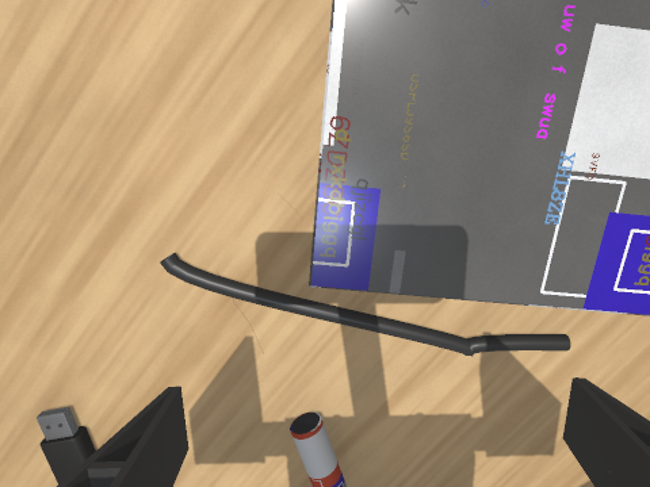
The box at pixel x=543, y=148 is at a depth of 131 mm.
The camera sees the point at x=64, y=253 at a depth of 180 mm.
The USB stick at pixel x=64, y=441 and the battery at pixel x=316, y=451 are 107 mm apart.
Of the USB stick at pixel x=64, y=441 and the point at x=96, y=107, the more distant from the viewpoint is the USB stick at pixel x=64, y=441.
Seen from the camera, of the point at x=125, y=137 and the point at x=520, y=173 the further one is the point at x=125, y=137.
